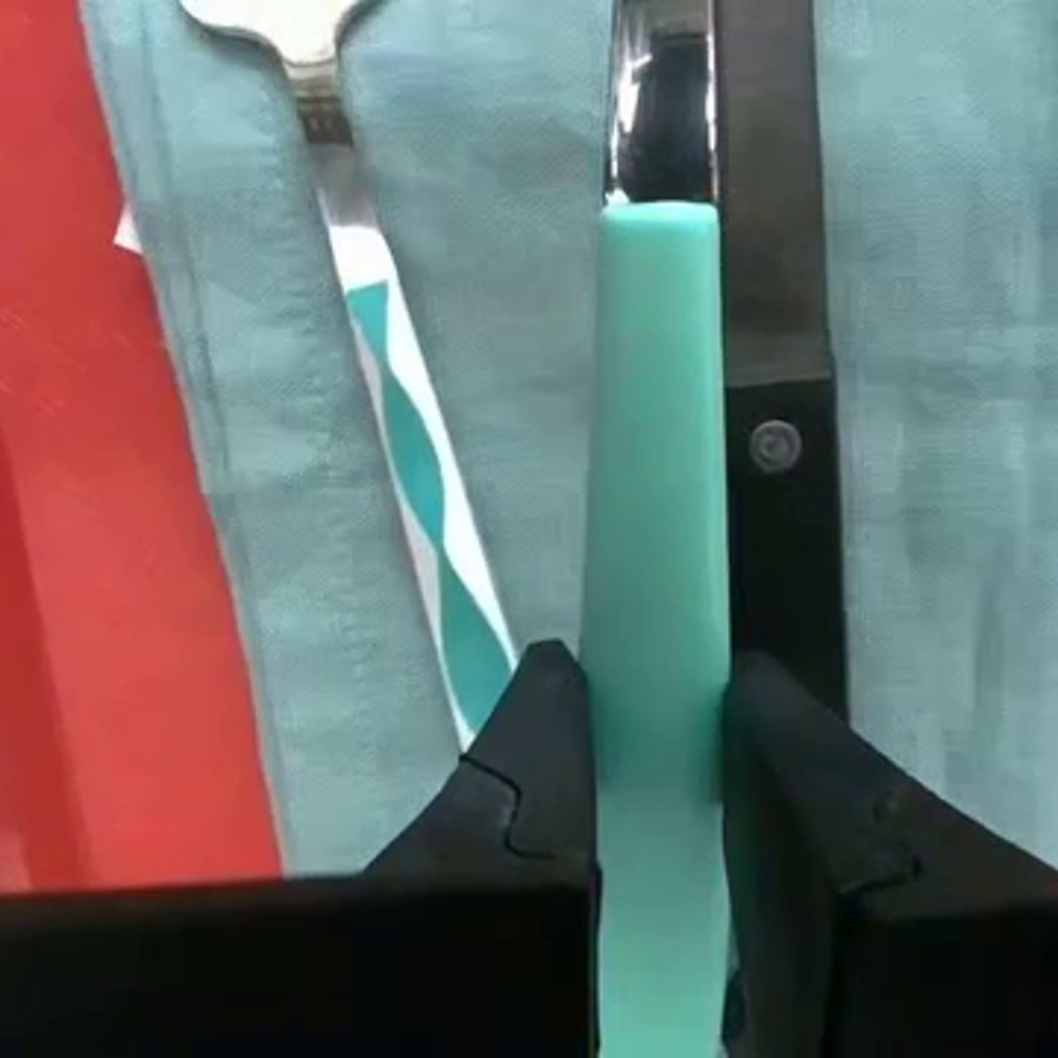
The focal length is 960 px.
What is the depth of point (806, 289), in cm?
12.0
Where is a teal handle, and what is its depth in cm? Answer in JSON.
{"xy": [656, 589], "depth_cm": 9.2}
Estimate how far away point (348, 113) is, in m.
0.122
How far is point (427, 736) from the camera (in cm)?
14.4
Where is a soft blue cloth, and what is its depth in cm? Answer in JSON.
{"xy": [962, 83], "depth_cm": 12.0}
